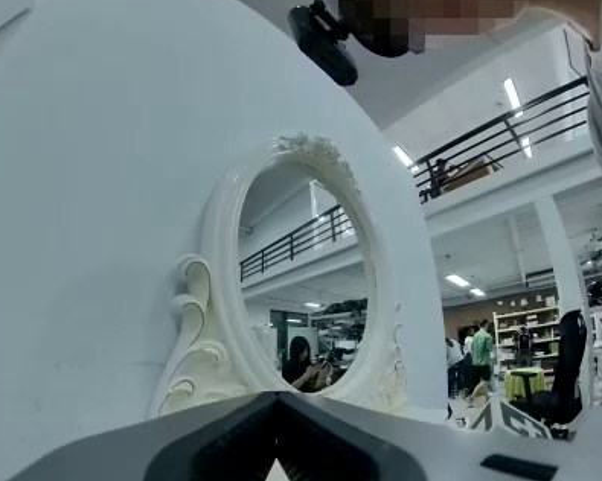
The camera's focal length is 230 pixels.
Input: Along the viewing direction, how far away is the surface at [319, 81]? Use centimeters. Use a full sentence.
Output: The distance from the camera to the surface at [319, 81] comes out to 90.5 centimetres.
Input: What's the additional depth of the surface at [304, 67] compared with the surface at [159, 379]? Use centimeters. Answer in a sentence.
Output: The surface at [304, 67] is more remote from the camera than the surface at [159, 379] by 61.0 centimetres.
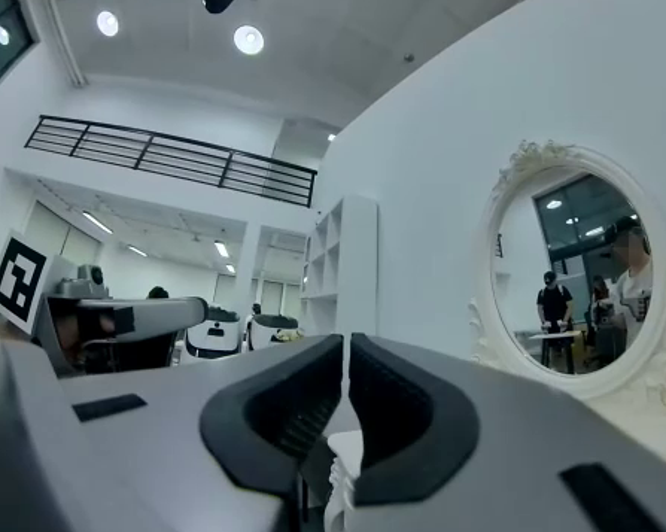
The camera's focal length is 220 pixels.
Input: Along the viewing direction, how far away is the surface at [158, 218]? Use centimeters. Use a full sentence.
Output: The distance from the camera to the surface at [158, 218] comes out to 335.4 centimetres.
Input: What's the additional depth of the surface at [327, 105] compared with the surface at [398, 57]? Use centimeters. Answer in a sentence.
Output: The surface at [327, 105] is more remote from the camera than the surface at [398, 57] by 91.4 centimetres.
